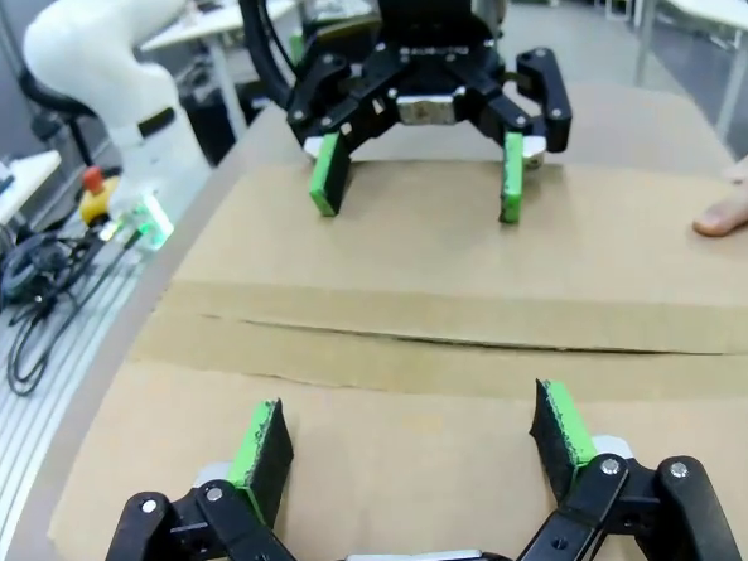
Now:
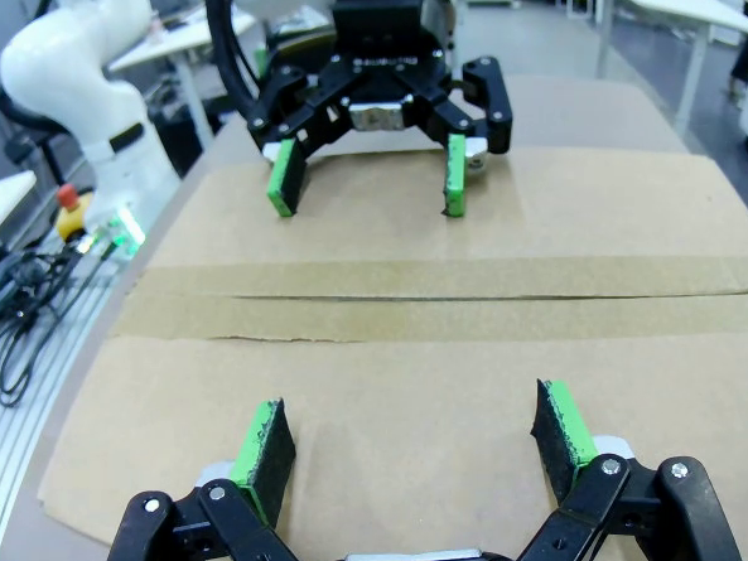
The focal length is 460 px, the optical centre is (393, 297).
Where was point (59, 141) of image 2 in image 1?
[87, 120]
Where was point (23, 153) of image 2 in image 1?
[50, 130]
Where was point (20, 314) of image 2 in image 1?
[38, 299]
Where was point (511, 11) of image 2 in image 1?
[550, 9]
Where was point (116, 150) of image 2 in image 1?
[145, 135]
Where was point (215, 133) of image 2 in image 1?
[248, 120]
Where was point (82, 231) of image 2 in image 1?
[106, 216]
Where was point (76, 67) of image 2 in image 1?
[105, 47]
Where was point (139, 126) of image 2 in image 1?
[170, 111]
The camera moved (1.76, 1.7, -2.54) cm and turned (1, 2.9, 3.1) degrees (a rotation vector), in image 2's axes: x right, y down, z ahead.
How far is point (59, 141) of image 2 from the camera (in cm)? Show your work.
Same point in image 1: (87, 120)
Lens distortion: too large to triangulate
Depth by eye: about 233.0 cm
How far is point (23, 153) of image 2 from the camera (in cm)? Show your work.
Same point in image 1: (50, 130)
Lens distortion: too large to triangulate
Depth by eye: about 176.5 cm
